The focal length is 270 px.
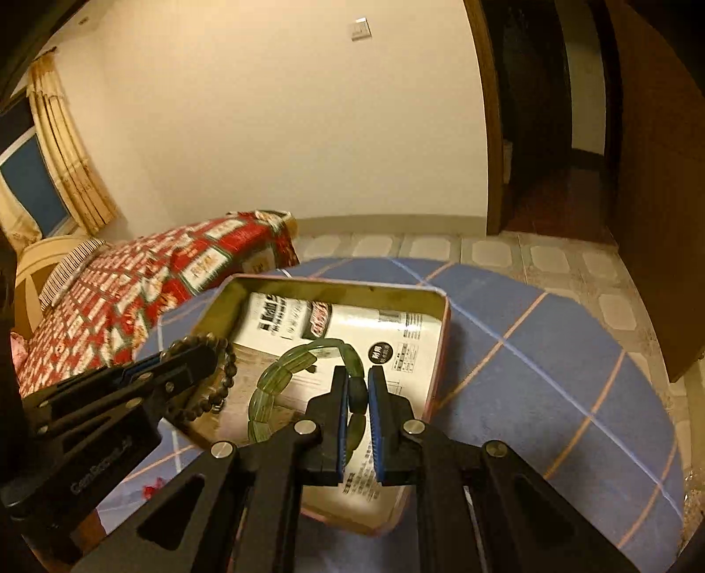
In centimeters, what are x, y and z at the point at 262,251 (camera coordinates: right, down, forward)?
(-16.8, -9.3, 46.3)

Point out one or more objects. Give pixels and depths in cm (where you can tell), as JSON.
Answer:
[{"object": "pink-sided tin", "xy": [441, 335], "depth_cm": 14.6}, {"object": "green bracelet", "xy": [282, 384]}]

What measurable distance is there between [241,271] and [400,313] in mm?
324

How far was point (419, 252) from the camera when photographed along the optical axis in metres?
1.22

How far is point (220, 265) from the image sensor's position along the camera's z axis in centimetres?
39.0

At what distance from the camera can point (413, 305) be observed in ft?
0.63

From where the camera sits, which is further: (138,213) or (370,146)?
(138,213)

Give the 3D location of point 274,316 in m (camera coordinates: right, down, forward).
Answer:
(-0.075, 0.012, 0.246)

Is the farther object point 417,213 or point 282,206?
point 282,206

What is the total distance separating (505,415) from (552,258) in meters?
1.20

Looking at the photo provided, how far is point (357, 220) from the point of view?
1399 millimetres

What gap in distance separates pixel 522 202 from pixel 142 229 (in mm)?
2793

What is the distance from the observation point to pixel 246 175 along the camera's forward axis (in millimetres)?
1344

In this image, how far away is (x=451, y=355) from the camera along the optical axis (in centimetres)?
18.4

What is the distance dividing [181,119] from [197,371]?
1795 mm

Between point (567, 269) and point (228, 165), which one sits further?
point (228, 165)

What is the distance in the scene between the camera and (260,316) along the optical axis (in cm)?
25.1

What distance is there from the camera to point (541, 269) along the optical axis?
3.155 feet
